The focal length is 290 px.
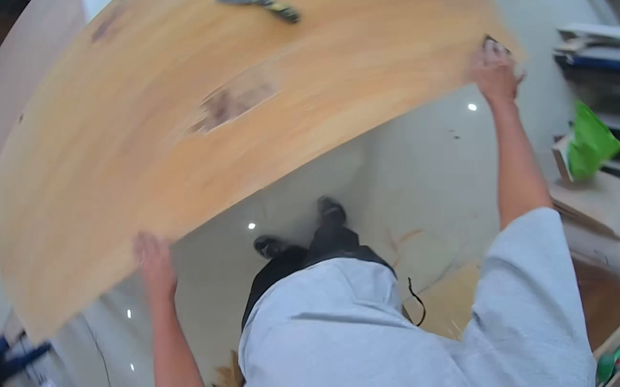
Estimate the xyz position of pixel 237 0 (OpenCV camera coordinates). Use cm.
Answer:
(-16.4, -40.9, 50.9)

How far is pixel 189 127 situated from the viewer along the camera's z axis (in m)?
0.56

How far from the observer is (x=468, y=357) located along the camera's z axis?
0.19 metres

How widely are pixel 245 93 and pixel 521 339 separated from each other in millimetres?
562

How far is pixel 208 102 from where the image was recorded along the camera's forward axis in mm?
546

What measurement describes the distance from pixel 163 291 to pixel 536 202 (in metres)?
0.61

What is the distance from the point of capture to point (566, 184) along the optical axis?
99.6 cm

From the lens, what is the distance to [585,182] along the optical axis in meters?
0.91

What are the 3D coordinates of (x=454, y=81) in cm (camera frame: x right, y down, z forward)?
(28.1, -23.1, 50.3)

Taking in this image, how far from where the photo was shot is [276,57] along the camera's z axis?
1.708 feet

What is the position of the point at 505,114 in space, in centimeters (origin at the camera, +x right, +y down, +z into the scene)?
(31.5, -13.7, 39.0)

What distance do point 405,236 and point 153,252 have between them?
1.12 m

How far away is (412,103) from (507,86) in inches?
7.31

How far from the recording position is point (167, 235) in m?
0.56

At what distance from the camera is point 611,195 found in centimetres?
77.3

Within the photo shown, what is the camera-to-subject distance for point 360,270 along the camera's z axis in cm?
50.2
